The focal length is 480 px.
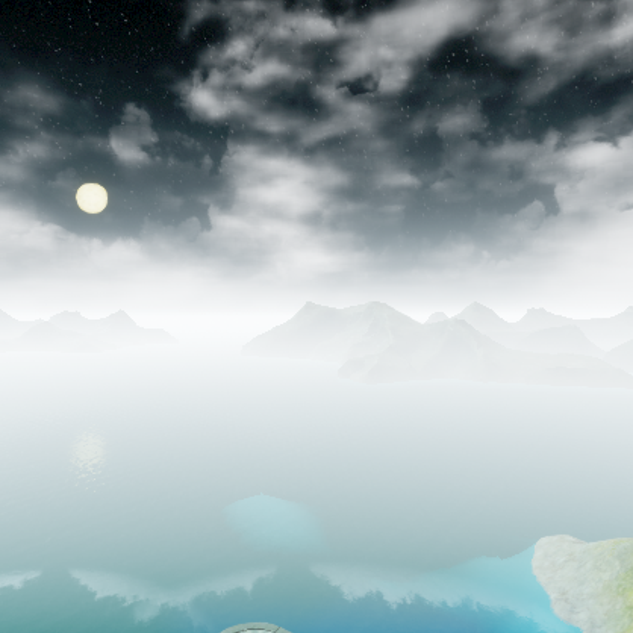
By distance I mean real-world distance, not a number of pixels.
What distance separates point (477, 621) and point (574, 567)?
1636cm

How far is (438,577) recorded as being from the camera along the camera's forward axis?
276ft

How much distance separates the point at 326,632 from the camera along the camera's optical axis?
73.4 metres

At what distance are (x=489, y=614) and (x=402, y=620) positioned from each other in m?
12.4

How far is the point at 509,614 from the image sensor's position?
7412cm

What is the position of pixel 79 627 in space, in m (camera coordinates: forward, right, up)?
(72.75, -37.40, -48.04)

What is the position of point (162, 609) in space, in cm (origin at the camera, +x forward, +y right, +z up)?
(7937, -2631, -4826)

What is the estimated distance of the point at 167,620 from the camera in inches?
3041

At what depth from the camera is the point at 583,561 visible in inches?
3039

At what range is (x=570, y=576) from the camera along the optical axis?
7632 cm

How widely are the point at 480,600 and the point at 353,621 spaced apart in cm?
1919

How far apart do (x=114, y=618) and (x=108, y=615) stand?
1408 mm

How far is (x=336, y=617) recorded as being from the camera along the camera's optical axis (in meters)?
77.9

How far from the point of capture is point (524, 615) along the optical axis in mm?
72156

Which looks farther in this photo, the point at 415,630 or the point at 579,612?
the point at 415,630

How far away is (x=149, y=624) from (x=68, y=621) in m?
12.7

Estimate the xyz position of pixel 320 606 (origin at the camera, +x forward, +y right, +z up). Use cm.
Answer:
(8178, -55, -4708)

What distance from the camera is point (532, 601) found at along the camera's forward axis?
74.8m

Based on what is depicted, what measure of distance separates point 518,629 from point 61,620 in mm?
67552
